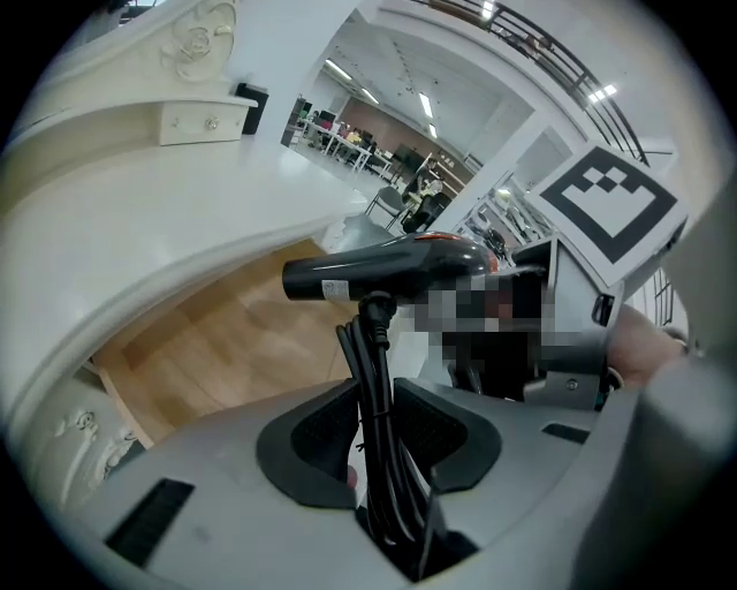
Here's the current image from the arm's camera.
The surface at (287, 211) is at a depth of 18.2 cm.
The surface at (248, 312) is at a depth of 22.0 cm.
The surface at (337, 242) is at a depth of 40.9 cm.
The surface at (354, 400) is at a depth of 9.4 cm.
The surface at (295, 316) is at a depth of 26.0 cm.
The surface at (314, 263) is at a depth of 13.9 cm.
